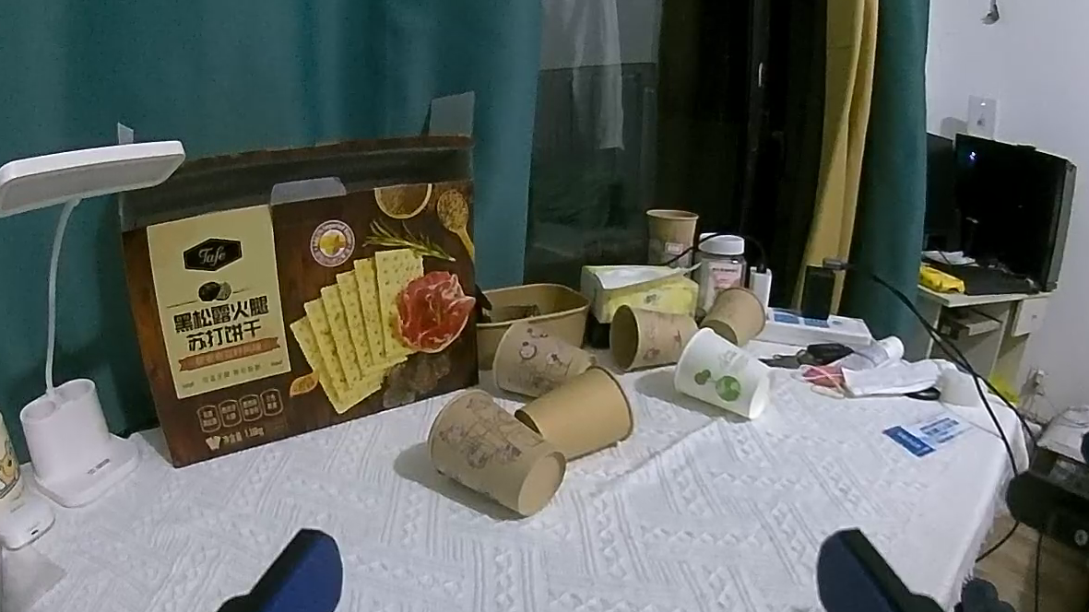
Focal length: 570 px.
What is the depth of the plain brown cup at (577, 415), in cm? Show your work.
Actual span ≈ 6.3 cm
Edges: (560, 386), (599, 451)
Span in pixels = √((599 - 560)² + (451 - 386)²) = 76 px
Depth = focal length · actual span / span in pixels = 570 · 6.3 / 76 = 47.2 cm
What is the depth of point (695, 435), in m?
0.513
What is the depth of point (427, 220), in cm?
50.3
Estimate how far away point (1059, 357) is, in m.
1.540
